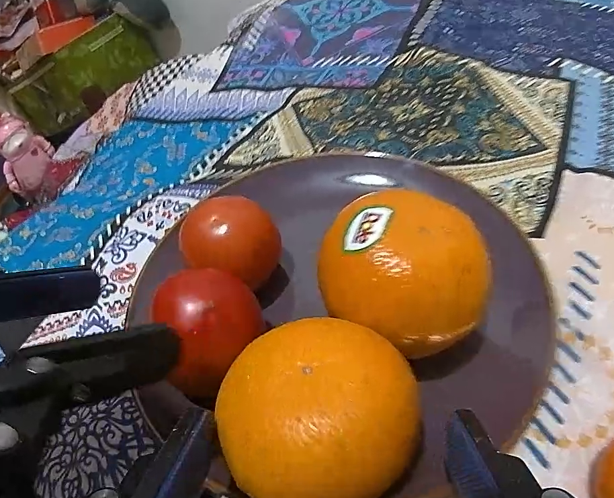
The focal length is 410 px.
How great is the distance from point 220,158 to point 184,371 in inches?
8.46

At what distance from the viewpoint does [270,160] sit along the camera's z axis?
0.926 feet

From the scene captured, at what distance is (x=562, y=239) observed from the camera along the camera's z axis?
0.186 metres

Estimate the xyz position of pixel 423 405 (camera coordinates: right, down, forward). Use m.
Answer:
(0.045, 0.060, 0.149)

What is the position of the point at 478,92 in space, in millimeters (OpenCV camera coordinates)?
(126, -123, 281)

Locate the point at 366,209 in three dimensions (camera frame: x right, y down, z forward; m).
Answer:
(0.021, -0.014, 0.149)

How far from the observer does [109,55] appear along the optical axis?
1274mm

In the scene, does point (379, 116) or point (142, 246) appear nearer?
point (142, 246)

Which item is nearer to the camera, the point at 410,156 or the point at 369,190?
the point at 369,190

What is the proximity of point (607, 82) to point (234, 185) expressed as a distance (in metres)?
0.310

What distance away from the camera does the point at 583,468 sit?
114 mm

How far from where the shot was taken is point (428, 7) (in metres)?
0.369

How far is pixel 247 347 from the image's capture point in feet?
0.429

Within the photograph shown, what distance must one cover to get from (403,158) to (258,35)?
31.4cm

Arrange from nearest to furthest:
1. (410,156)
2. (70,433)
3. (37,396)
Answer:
1. (37,396)
2. (70,433)
3. (410,156)

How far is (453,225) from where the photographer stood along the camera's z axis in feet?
0.471

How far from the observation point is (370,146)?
0.266 m

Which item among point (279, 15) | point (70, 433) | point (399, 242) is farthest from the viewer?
point (279, 15)

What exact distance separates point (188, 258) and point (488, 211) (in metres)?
0.148

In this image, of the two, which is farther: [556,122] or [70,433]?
[556,122]

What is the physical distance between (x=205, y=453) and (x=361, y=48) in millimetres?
386

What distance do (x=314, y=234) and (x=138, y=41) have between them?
1562 mm

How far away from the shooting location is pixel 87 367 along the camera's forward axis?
0.094 m
